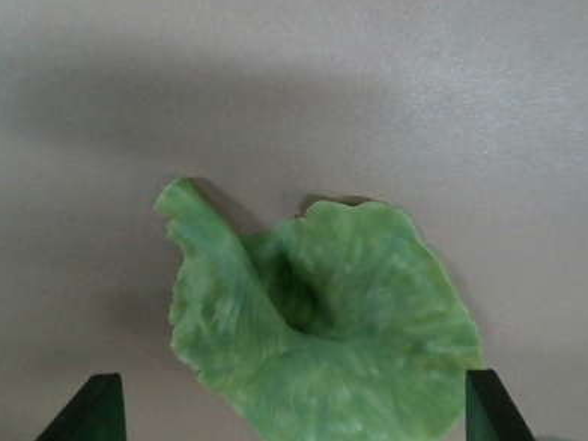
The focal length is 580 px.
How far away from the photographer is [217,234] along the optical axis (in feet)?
0.713

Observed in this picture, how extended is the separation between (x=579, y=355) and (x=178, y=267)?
0.163 meters

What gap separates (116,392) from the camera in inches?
6.03

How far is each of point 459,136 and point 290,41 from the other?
7.3cm

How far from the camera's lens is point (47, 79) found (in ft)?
0.723

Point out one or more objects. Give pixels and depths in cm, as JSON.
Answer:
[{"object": "lettuce", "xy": [324, 346], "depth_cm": 23.0}]

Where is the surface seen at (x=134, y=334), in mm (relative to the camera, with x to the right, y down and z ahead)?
(-62, 45, 239)

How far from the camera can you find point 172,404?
244mm

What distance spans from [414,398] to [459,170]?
0.091 m

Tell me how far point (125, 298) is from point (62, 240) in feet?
0.109

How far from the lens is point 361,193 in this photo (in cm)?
22.3

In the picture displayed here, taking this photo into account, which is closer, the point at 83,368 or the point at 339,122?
the point at 339,122

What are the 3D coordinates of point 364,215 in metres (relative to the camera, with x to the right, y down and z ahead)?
(0.027, -0.002, 0.218)

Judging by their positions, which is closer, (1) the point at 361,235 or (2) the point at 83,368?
(1) the point at 361,235

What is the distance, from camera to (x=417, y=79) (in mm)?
212

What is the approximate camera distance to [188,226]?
0.220m

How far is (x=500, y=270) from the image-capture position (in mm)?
226
